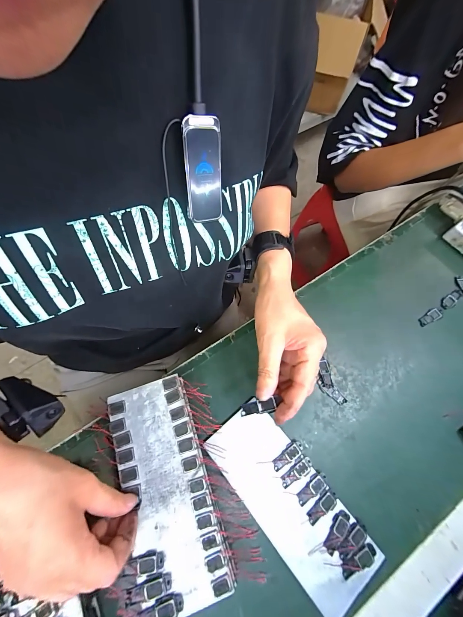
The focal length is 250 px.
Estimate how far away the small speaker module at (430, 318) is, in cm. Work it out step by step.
Edge pixels: (418, 322), (443, 310)
Real size ≈ 3.9 cm
Size in the image = √((443 - 418)² + (322 - 310)²) = 28 px
Depth = focal length · real size / size in the image = 250 · 3.9 / 28 = 34.8 cm
